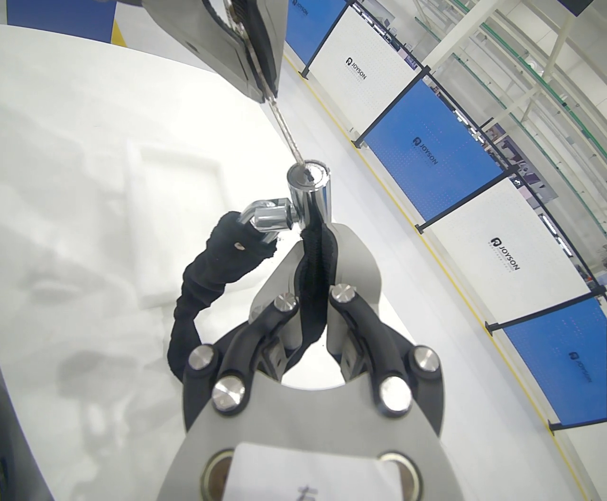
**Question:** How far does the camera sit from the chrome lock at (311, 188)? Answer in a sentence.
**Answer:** In this image, the depth of the chrome lock at (311, 188) is roughly 0.09 m.

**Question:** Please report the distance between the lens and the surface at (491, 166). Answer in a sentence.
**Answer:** The image puts the surface at (491, 166) at a depth of 2.38 m.

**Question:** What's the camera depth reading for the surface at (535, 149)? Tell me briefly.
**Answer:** The surface at (535, 149) is at a depth of 3.19 m.

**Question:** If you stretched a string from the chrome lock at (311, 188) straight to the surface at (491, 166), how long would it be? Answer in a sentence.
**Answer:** From the chrome lock at (311, 188) to the surface at (491, 166) it is 3.12 m.

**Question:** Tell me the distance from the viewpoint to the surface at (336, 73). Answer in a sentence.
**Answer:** In this image, the depth of the surface at (336, 73) is roughly 3.06 m.

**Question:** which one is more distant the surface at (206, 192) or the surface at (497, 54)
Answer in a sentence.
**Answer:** Comparing the surface at (206, 192) with the surface at (497, 54), the object at greater depth is the surface at (497, 54).

